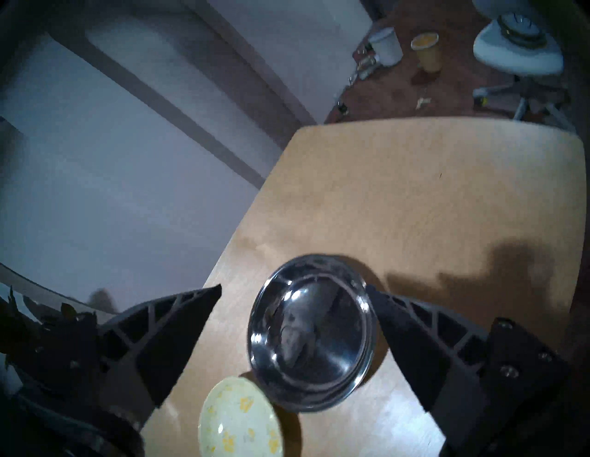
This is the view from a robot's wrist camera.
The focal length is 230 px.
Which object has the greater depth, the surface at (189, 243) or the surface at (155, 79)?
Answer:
the surface at (189, 243)
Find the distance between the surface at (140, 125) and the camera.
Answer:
about 111.9 centimeters
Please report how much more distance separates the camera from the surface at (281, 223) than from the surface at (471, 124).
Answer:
about 17.3 centimeters
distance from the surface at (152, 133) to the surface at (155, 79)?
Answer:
about 42.6 centimeters
